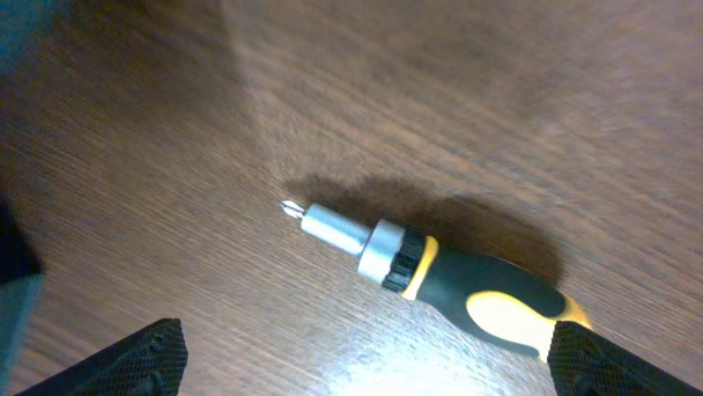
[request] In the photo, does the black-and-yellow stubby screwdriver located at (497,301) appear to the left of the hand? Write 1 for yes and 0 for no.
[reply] 0
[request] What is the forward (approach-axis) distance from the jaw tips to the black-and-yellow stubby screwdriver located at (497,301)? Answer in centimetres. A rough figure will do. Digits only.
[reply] 3
